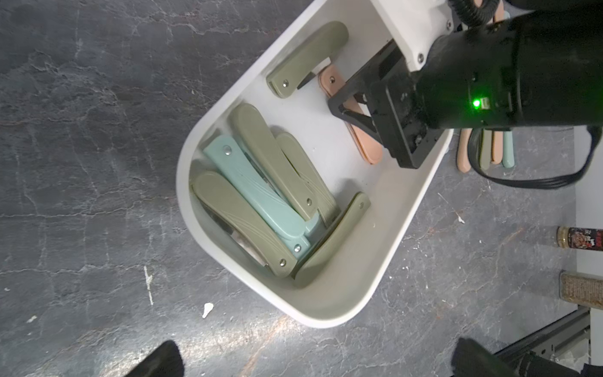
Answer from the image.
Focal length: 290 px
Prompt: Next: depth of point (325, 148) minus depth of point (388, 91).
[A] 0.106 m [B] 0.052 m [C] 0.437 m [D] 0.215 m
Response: A

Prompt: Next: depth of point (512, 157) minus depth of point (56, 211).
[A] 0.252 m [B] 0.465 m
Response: A

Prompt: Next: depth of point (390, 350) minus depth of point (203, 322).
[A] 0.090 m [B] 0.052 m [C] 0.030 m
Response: A

